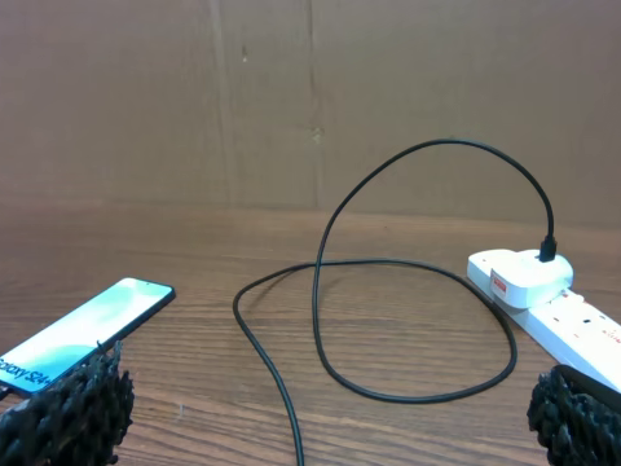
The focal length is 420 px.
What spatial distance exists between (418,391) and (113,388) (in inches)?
10.95

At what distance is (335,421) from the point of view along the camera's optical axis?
304 millimetres

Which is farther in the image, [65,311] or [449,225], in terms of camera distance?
[449,225]

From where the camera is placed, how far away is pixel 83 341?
1.294 ft

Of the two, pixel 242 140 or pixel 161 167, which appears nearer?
pixel 242 140

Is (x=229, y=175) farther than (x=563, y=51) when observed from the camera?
Yes

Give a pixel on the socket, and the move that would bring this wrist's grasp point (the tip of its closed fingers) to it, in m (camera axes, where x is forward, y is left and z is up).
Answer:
(591,329), offset (0.234, -0.226, -0.045)

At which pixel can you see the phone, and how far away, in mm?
[79,333], 405 mm

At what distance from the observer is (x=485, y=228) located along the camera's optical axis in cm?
56.4

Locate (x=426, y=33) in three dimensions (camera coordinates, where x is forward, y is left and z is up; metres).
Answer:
(0.522, -0.148, 0.255)

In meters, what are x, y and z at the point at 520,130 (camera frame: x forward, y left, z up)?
(0.536, -0.280, 0.137)

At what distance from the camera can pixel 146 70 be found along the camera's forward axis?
64.4 cm

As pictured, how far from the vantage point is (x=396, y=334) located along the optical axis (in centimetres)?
38.3

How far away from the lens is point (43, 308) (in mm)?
460

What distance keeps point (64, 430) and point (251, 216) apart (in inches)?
22.79

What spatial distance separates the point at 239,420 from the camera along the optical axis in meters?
0.31

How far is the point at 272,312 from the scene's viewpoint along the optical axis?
42.6 centimetres

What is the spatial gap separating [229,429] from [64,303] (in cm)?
26.9

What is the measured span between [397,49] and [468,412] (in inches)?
17.38
